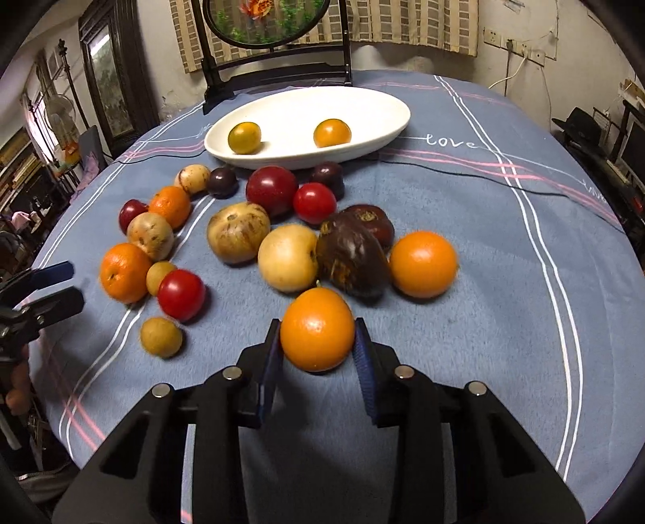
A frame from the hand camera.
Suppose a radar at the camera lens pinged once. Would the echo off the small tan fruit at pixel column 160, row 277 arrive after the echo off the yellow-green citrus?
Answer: No.
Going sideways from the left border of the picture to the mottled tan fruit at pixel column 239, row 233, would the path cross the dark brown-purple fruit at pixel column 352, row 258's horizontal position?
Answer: No.
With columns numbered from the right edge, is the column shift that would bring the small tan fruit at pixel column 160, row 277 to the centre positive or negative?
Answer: Negative.
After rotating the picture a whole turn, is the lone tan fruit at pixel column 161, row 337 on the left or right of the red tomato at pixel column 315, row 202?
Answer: Left.
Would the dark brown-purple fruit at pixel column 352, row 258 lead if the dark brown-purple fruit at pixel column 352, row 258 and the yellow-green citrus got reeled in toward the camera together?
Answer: Yes.
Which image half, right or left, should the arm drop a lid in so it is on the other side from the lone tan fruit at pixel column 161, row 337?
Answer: Right.
